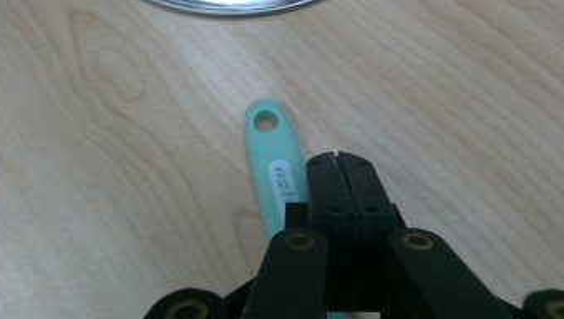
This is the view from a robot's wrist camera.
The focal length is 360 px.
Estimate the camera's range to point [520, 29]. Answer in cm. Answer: 13.1cm.
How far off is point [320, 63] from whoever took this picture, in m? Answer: 0.130m.
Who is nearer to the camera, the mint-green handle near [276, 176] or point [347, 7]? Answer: The mint-green handle near [276, 176].
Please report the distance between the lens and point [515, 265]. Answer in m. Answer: 0.110m.
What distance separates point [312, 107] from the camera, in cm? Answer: 12.6cm.
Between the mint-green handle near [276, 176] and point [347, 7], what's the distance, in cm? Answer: 7.2cm.
